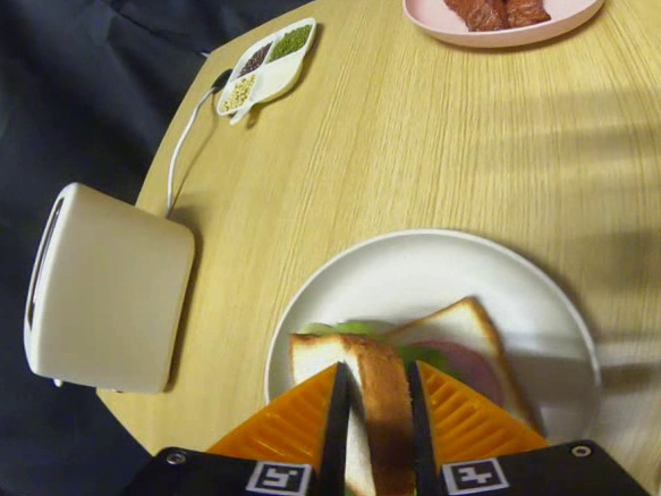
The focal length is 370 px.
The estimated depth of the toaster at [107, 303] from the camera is 293 millimetres.
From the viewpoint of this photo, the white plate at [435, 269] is 200 millimetres away.
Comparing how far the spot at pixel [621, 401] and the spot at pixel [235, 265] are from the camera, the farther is the spot at pixel [235, 265].
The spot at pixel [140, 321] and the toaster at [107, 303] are 41 millimetres apart.
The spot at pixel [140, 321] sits 321 millimetres from the camera.
